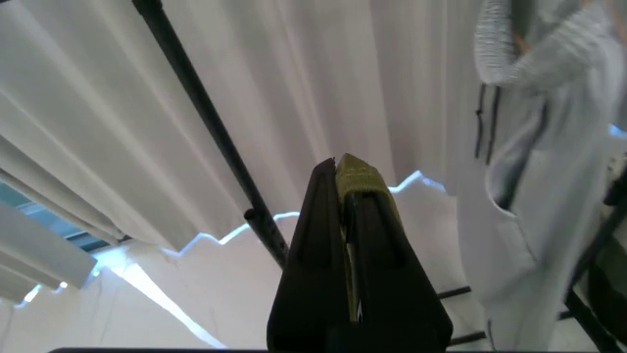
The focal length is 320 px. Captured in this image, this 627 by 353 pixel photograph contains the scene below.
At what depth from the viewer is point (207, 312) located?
1252 mm

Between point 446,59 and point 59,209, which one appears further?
point 59,209

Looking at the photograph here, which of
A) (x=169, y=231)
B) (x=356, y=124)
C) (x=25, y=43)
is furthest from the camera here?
(x=169, y=231)

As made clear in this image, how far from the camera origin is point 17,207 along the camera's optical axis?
1.33 metres

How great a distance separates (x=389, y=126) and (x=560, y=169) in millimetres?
898

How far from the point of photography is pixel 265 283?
1.27 meters

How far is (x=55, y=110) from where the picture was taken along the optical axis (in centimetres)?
96.9

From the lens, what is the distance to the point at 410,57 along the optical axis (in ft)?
3.32

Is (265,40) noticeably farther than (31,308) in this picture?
No

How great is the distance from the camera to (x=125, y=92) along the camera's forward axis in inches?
38.15

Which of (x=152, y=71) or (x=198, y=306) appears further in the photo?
(x=198, y=306)

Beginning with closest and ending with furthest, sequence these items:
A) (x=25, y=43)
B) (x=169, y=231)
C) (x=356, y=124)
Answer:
(x=25, y=43), (x=356, y=124), (x=169, y=231)

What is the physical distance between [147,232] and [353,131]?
3.276ft

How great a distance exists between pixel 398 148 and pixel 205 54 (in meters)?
0.78

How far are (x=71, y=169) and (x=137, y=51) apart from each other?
575 millimetres

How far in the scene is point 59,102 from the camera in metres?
0.96

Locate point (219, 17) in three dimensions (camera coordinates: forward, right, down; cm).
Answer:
(86.9, -25.0, -43.9)

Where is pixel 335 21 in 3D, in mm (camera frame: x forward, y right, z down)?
(913, 69, -449)

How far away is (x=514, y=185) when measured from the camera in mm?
370

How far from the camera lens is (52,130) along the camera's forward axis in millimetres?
1000

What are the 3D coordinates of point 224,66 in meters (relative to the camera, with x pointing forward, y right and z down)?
(0.966, -0.262, -0.338)

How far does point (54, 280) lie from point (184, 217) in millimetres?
742

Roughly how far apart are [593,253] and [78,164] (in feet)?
5.10
